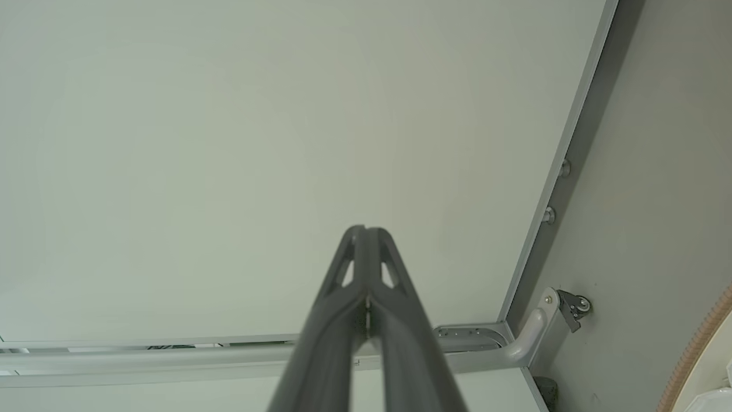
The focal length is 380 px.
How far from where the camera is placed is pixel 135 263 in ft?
2.351

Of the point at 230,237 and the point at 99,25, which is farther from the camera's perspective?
the point at 230,237

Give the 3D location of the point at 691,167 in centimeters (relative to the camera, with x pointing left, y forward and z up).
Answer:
(-43.8, 51.4, 5.2)

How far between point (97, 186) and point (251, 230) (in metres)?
0.267

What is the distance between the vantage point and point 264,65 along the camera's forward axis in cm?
56.2

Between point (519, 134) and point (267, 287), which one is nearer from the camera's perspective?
point (519, 134)

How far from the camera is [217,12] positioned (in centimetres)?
51.8

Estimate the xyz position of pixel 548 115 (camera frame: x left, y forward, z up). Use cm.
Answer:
(-30.6, 64.9, 15.2)

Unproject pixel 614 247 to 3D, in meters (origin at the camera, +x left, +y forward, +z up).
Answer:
(-0.425, 0.658, -0.071)

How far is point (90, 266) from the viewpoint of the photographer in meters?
0.707

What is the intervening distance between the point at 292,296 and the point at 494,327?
0.489 metres

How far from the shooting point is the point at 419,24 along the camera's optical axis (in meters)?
0.554

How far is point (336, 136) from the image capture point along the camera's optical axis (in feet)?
2.086

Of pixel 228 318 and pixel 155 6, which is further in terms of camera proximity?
pixel 228 318

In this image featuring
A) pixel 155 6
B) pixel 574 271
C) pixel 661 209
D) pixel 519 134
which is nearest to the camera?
pixel 155 6

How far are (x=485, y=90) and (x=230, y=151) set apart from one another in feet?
1.399

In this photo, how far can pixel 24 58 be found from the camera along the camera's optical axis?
508 millimetres

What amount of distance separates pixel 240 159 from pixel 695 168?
66.3 centimetres

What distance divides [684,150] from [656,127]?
6.2 centimetres

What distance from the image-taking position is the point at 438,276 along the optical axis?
83.4 cm

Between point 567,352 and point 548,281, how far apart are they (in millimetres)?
149

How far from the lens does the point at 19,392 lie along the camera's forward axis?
0.691 meters

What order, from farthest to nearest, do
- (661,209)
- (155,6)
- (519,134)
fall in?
(519,134) → (661,209) → (155,6)
